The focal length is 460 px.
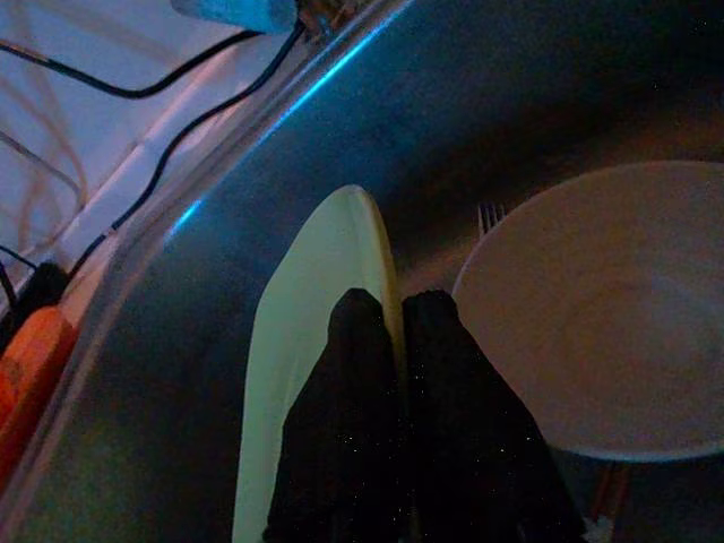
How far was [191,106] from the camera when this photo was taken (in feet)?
1.270

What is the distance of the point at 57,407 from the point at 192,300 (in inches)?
4.46

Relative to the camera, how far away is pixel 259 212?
0.346 meters

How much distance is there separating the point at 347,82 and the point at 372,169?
0.205 feet

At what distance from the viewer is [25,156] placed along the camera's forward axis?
0.427 m

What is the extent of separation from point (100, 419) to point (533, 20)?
1.189ft

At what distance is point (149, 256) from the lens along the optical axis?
352 mm

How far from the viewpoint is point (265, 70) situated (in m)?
0.355

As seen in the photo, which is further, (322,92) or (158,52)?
(158,52)

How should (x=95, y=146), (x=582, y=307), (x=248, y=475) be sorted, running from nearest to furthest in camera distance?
1. (x=248, y=475)
2. (x=582, y=307)
3. (x=95, y=146)

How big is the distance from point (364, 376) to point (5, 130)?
48.6 cm

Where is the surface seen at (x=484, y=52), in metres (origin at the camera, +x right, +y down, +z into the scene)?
(0.074, -0.128, 0.268)

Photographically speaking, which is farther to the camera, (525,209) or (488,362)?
(525,209)

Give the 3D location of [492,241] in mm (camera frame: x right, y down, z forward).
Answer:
(81, -16, 279)

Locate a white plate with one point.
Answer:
(611, 306)

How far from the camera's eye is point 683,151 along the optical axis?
10.80 inches

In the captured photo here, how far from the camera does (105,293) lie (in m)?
0.362

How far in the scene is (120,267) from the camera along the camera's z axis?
0.375 m
